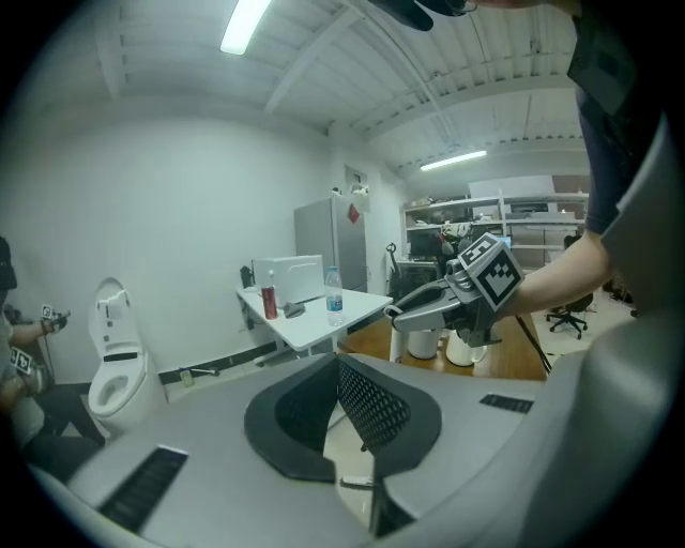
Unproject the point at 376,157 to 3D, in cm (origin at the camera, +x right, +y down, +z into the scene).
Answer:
(73.0, -200.6, 255.6)

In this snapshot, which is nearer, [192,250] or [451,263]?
[451,263]

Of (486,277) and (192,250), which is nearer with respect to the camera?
(486,277)

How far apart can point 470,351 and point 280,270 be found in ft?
2.77

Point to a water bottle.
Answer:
(336,295)

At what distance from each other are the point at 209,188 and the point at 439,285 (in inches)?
69.77

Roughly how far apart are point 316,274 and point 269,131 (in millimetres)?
1816

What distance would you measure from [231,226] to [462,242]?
2259 millimetres

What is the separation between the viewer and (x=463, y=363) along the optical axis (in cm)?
32.6

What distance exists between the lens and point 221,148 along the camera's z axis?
3.790ft

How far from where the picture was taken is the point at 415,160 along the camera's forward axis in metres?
3.02

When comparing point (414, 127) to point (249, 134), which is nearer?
point (249, 134)

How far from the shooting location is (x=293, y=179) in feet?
5.66

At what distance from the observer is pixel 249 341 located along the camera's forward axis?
4.869 feet

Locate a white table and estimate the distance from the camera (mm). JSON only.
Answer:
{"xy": [321, 317], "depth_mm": 731}

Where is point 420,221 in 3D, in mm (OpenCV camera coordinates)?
(1974, -1107, 3461)

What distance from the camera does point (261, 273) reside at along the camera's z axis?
100.6 centimetres

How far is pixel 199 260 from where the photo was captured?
3.812 feet

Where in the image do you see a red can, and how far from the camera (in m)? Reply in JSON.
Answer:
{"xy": [269, 303], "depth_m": 0.719}

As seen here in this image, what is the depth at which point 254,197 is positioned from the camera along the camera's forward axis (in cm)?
144.9
